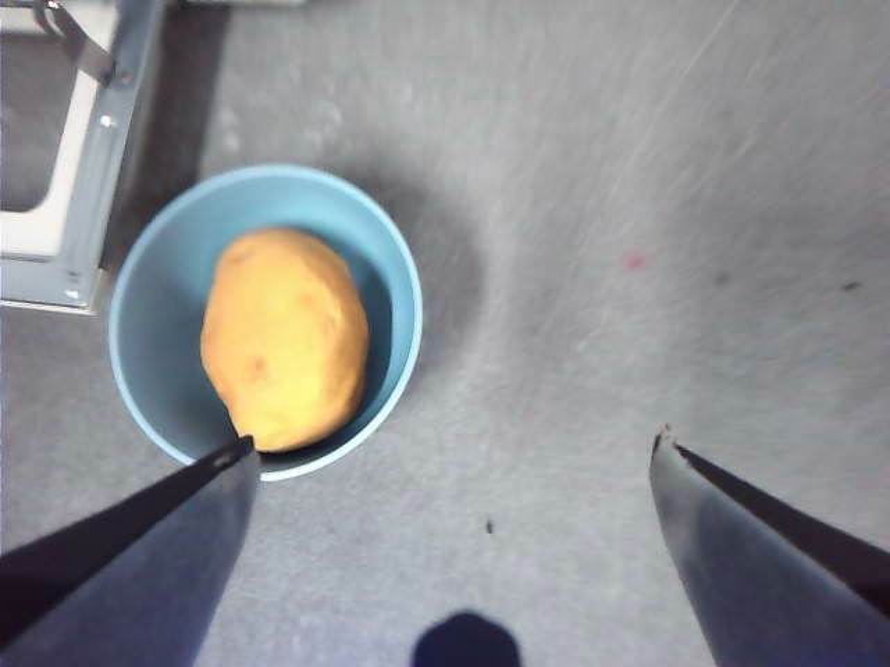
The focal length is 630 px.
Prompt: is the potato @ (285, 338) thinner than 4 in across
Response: yes

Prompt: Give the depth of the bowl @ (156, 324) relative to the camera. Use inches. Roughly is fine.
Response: 10 in

